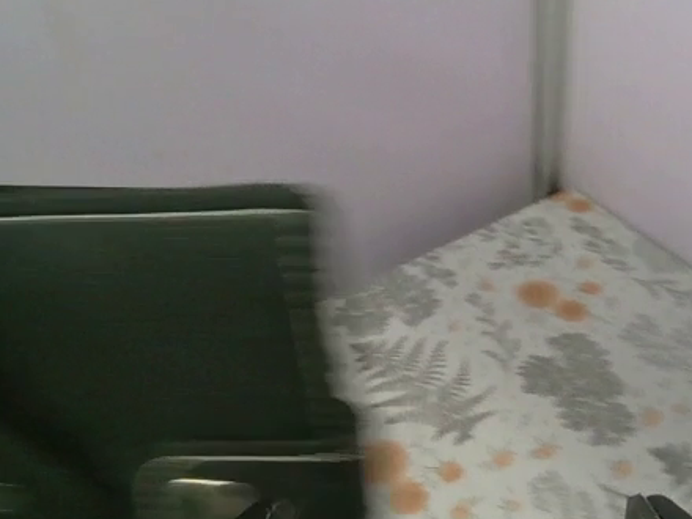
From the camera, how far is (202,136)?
606 millimetres

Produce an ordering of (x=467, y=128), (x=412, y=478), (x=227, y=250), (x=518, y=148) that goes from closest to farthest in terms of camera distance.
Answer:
(x=227, y=250)
(x=412, y=478)
(x=467, y=128)
(x=518, y=148)

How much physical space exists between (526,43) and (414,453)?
0.44 meters

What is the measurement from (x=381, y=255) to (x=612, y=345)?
28.1cm

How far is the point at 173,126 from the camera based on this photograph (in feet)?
1.94

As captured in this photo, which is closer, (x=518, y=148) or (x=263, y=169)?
(x=263, y=169)

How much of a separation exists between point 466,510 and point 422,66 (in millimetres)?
414

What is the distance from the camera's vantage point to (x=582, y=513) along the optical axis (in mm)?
477

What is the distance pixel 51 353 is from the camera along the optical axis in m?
0.12

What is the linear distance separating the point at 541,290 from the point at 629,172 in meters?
0.17

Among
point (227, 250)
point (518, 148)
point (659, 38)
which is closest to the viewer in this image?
point (227, 250)

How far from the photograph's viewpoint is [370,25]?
0.62 metres

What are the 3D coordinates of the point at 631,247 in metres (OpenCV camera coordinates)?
(0.308, -0.014, 0.693)

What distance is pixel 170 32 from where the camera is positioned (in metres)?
0.55

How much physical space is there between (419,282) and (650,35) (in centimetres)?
32.7

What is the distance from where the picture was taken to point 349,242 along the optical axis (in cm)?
73.7

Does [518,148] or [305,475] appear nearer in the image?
[305,475]

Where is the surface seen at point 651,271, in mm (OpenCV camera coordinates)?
(317, 11, 660)

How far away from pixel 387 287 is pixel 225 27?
0.952ft

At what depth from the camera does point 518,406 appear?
56.3 centimetres

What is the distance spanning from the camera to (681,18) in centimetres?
55.5

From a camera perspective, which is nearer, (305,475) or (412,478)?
(305,475)

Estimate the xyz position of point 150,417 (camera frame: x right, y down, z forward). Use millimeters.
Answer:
(-33, 27, 121)
